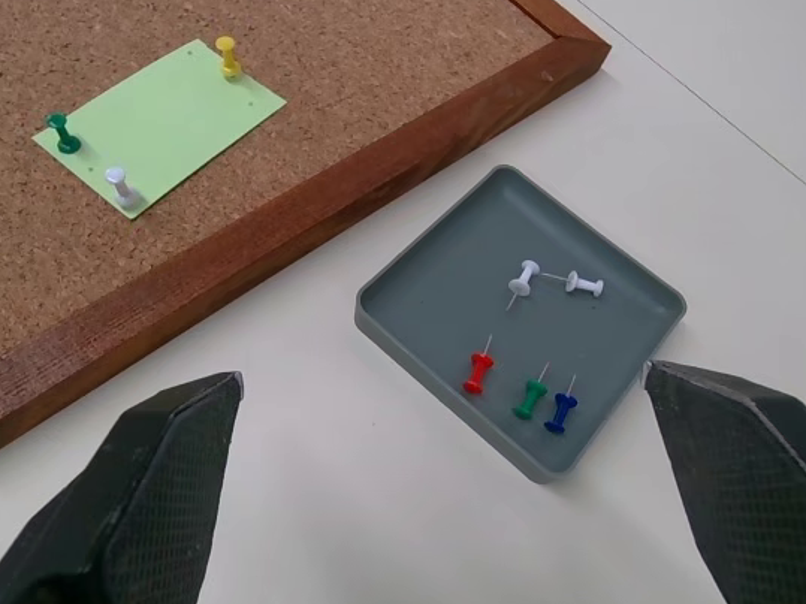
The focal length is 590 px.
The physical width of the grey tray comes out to 0.091 metres.
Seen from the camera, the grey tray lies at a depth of 0.211 metres.
